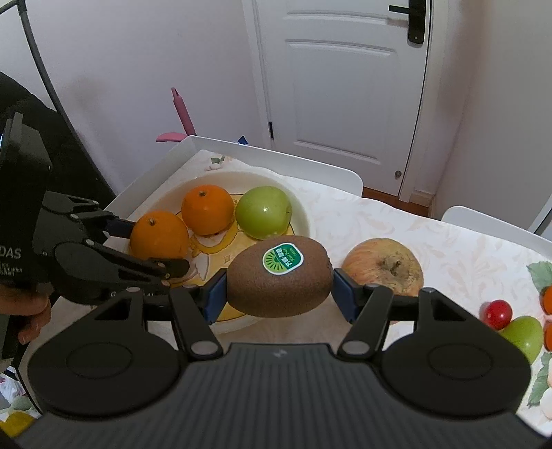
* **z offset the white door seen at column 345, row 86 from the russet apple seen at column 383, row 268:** 85.8 cm
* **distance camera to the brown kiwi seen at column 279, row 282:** 11.6 cm
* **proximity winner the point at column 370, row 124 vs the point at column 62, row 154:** the point at column 62, row 154
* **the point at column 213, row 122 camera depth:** 107.1 cm
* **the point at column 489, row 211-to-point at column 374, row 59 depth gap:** 41.9 cm
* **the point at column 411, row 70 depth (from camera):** 82.3 cm
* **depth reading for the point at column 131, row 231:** 22.8 cm
